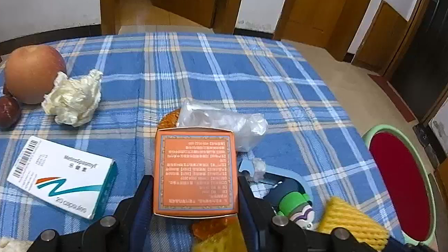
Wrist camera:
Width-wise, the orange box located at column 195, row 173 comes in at 44 millimetres.
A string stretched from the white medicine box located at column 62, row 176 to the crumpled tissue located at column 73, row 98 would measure 64 millimetres.
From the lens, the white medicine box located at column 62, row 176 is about 130 millimetres away.
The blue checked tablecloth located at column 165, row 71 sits 255 millimetres from the camera.
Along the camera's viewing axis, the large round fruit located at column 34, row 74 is 162 millimetres out.
